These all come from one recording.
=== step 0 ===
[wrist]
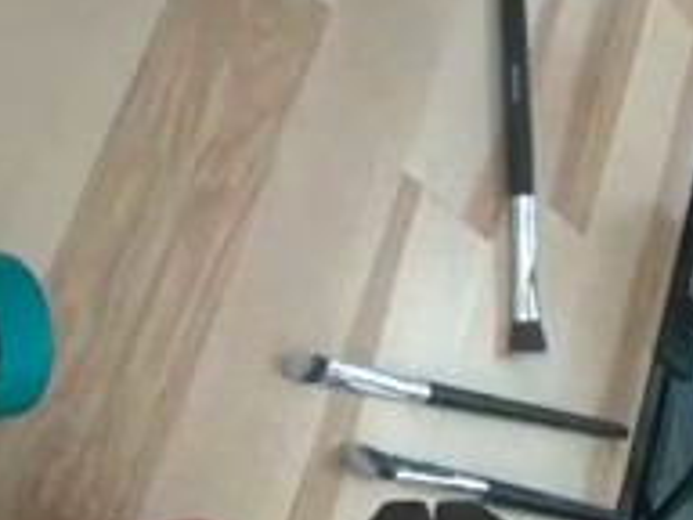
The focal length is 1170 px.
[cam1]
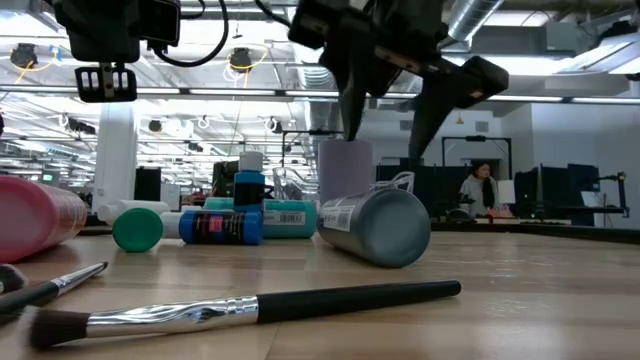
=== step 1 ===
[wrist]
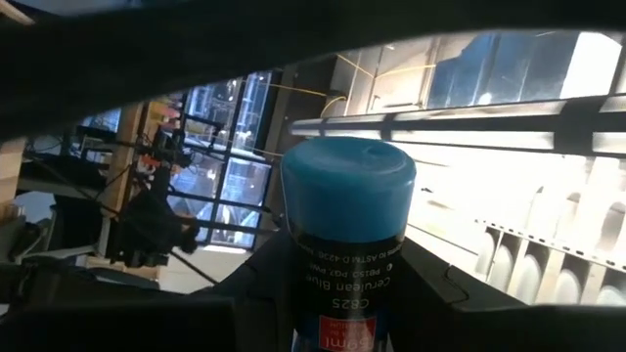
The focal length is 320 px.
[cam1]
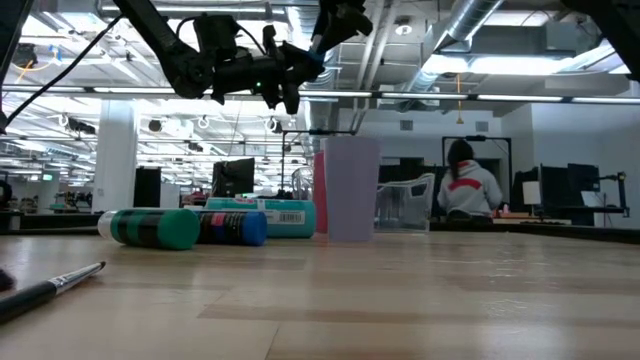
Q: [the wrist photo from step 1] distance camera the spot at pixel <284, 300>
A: 6.3cm.
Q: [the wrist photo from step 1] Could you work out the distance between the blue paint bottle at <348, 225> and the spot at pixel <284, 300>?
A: Around 2.2cm.
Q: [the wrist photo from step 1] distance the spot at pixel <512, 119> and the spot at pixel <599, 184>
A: I'd say 45.5cm.
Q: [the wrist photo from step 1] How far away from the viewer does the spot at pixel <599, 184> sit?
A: The depth is 131.8cm.
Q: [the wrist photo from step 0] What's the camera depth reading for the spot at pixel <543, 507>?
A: It's about 37.4cm away.
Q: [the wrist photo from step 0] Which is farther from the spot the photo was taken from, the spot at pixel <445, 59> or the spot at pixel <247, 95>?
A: The spot at pixel <445, 59> sits farther back.
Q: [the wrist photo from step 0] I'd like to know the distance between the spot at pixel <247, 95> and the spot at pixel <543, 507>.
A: Around 16.5cm, point to point.
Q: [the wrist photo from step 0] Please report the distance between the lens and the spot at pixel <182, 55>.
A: Maybe 29.5cm.
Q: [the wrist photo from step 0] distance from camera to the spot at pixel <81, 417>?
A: Roughly 26.7cm.
